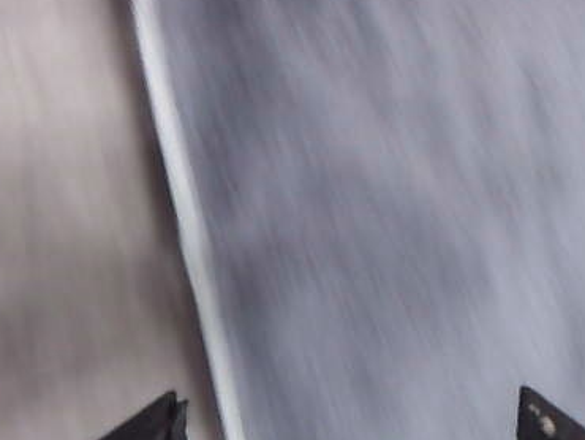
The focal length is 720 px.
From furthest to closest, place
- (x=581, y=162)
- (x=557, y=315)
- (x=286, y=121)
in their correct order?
(x=581, y=162)
(x=557, y=315)
(x=286, y=121)

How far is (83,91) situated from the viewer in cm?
16.5

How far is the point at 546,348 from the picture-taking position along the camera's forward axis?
223 millimetres

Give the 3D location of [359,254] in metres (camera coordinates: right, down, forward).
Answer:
(0.018, 0.009, 0.195)

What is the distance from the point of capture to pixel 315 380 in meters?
0.180

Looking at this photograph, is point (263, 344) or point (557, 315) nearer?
point (263, 344)

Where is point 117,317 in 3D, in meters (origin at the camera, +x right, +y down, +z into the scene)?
(-0.038, 0.021, 0.161)

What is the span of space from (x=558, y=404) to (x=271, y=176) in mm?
120

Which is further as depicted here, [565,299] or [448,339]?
[565,299]

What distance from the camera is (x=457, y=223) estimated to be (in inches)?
8.45

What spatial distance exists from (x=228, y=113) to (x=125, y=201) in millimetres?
35

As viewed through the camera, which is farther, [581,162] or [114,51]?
[581,162]

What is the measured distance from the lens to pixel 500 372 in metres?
0.211

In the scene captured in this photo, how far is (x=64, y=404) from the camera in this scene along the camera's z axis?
0.501ft

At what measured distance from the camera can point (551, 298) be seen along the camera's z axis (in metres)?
0.229

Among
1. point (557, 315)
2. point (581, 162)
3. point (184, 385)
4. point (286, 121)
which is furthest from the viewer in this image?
point (581, 162)

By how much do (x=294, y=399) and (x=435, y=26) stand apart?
0.403 feet

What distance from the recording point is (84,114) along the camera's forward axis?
16.5cm

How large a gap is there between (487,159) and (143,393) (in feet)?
0.423

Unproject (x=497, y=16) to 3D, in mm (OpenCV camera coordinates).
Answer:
(69, -68, 239)

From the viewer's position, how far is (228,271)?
0.575 ft

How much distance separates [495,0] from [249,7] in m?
0.095
